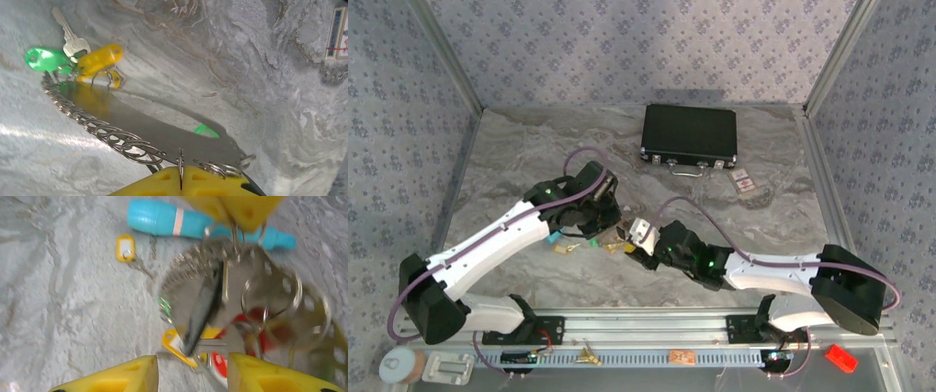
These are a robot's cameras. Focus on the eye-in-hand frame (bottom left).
> Along the gripper's pointing direction, would the teal tube at (160, 218) lie beyond a 110 millimetres advance?
Yes
> In the tool frame, what's the up-or-down component of the offset to the teal tube at (160, 218) from the tool axis? In millimeters, please. Spell it out.
Fifteen millimetres up
> Should the jaws be shifted right to match up with the teal tube at (160, 218)?
No
